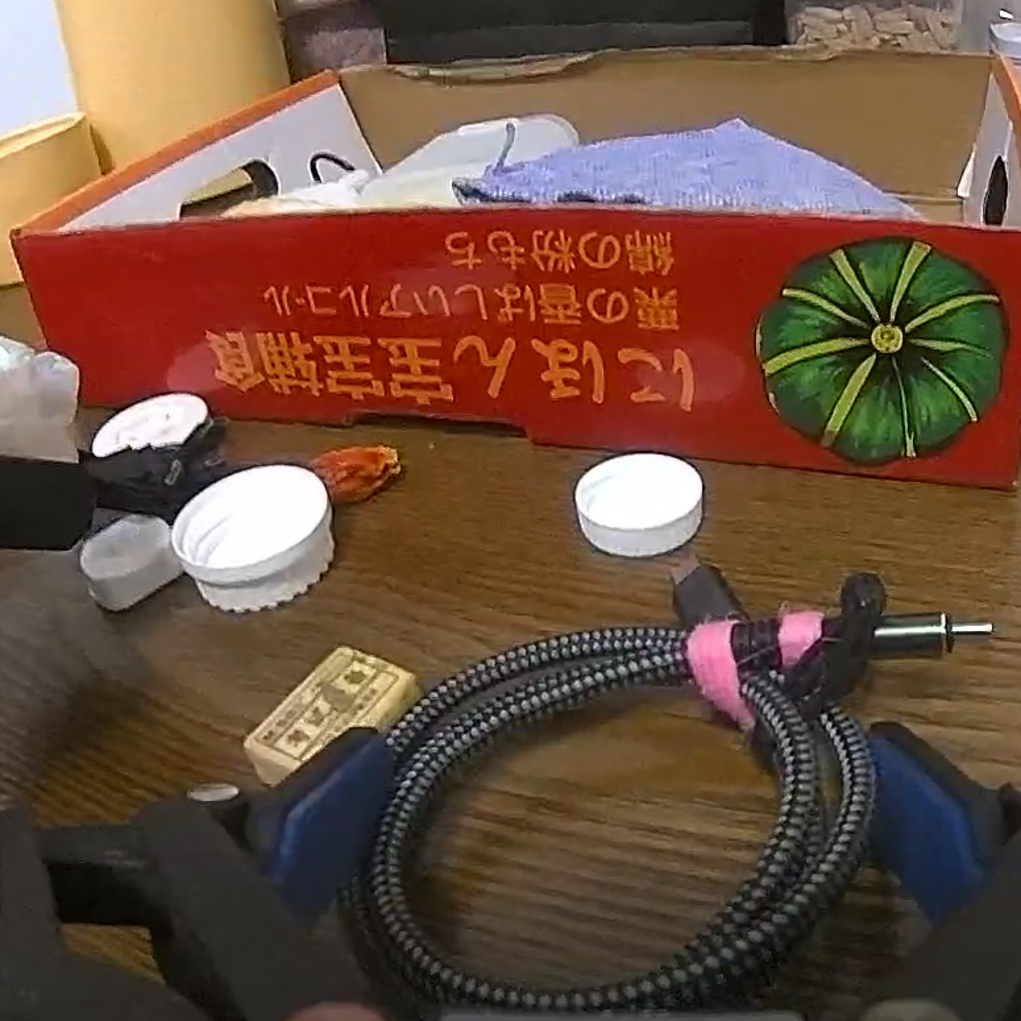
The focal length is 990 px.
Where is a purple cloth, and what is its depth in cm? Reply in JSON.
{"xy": [730, 165], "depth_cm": 31.4}
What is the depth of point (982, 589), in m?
0.212
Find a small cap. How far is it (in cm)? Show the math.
Pixel: (642, 503)
Endpoints: (576, 505), (702, 505)
Size in the image = 702 - 576 = 126 px
Real size ≈ 3.0 cm
Depth = focal length × real size / size in the image = 990 × 3.0 / 126 = 23.6 cm
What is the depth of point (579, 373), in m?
0.254
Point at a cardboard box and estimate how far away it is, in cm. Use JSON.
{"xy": [825, 343], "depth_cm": 22.8}
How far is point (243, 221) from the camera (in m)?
0.253
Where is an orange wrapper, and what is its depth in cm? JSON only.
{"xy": [356, 473], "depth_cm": 25.7}
